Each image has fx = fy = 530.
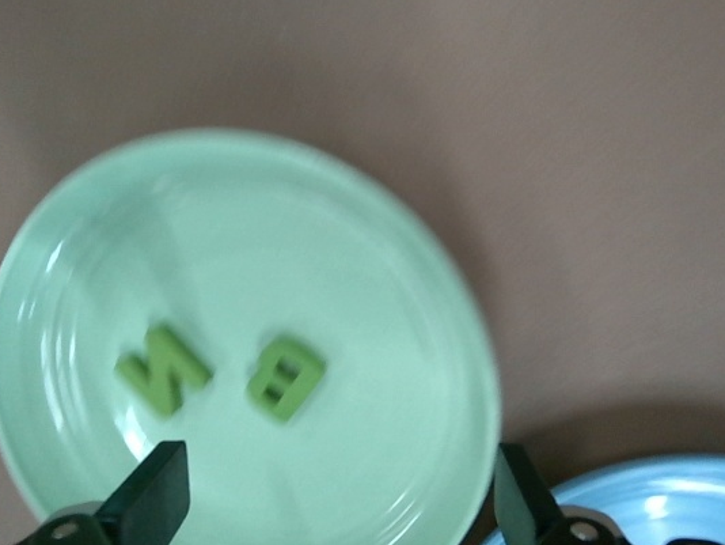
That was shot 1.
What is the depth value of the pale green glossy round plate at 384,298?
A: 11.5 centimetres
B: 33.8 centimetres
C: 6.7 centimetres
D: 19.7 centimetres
D
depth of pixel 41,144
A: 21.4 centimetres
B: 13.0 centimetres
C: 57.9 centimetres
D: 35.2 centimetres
A
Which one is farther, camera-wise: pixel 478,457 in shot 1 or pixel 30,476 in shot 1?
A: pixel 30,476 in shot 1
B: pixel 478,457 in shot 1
A
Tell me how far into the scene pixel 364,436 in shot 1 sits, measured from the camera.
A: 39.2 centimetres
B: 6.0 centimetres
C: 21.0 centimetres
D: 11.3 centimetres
C
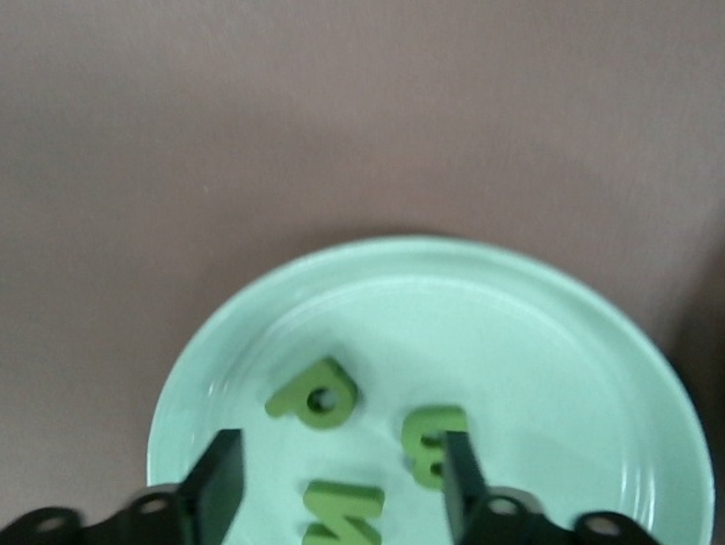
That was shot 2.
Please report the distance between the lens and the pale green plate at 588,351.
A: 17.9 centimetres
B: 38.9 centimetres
A
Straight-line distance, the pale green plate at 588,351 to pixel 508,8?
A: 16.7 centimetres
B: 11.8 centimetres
B
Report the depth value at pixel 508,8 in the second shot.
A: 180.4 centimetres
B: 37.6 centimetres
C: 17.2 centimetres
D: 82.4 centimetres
C
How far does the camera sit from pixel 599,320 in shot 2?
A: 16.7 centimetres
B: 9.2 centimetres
A
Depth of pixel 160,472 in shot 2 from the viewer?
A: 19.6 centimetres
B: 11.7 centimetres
A
